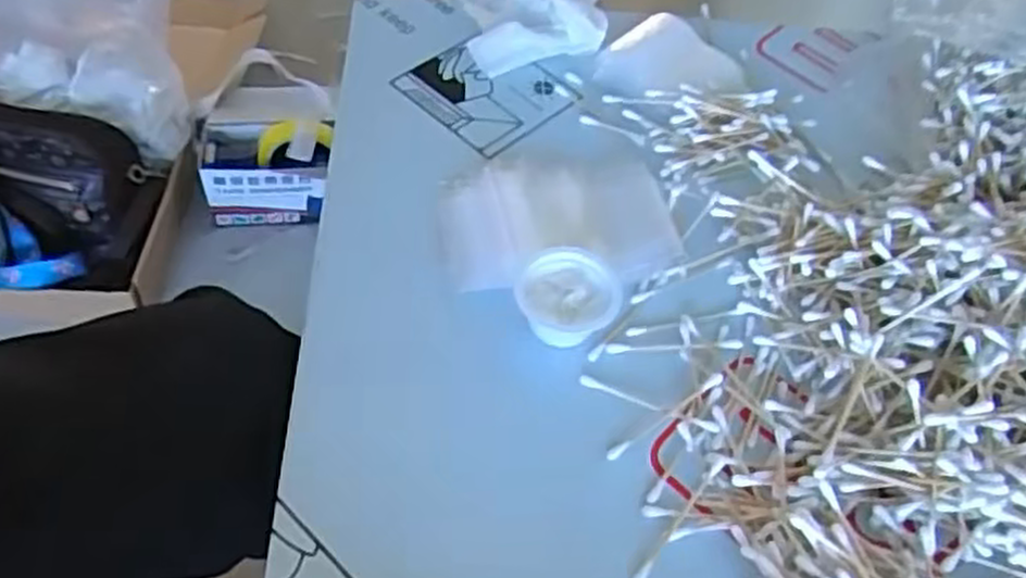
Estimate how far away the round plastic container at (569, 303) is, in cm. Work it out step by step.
Endpoints: (528, 323), (611, 268)
Actual size ≈ 5.2 cm
Apparent size = √((611 - 528)² + (323 - 268)²) = 100 px
Focal length ≈ 840 px
Depth = focal length · actual size / apparent size = 840 · 5.2 / 100 = 43.7 cm
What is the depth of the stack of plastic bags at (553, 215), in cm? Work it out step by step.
Endpoints: (439, 231), (675, 224)
Actual size ≈ 13.6 cm
Apparent size = √((675 - 439)² + (231 - 224)²) = 236 px
Depth = focal length · actual size / apparent size = 840 · 13.6 / 236 = 48.4 cm
